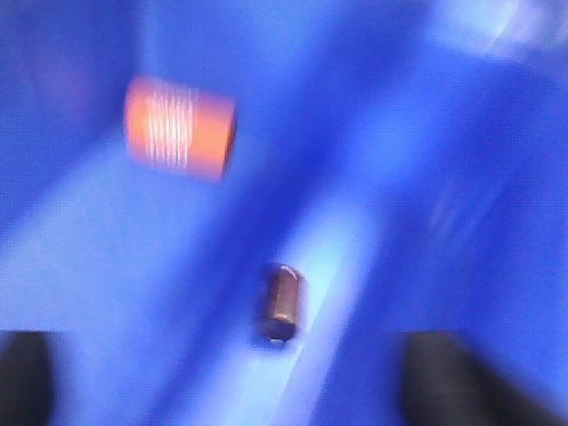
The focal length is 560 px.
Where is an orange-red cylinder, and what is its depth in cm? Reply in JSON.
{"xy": [180, 127], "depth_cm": 44.8}
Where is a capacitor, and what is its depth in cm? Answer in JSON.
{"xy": [280, 302], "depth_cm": 38.0}
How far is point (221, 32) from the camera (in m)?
0.428
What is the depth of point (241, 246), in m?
0.431
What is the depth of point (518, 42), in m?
0.361
